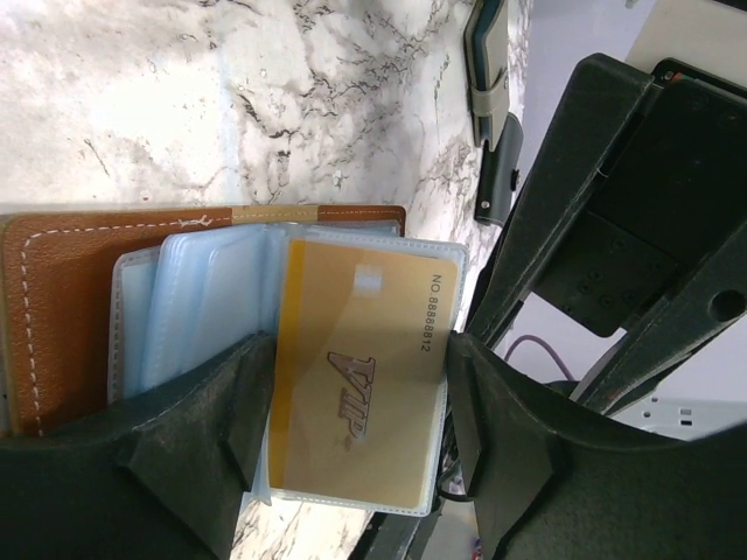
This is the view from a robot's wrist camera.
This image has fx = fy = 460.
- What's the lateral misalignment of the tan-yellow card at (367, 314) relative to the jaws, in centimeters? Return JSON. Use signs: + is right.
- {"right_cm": 0.3}
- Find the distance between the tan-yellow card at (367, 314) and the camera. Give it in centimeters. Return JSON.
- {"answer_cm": 14.5}
